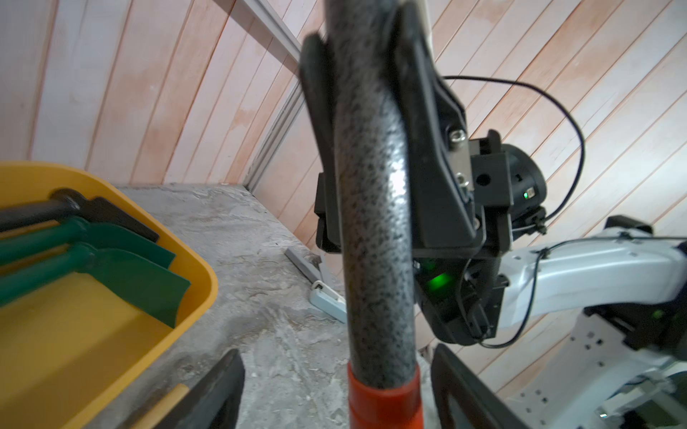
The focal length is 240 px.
how far is the yellow box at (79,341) away from the gripper tips
(in millimetres)
~286 mm

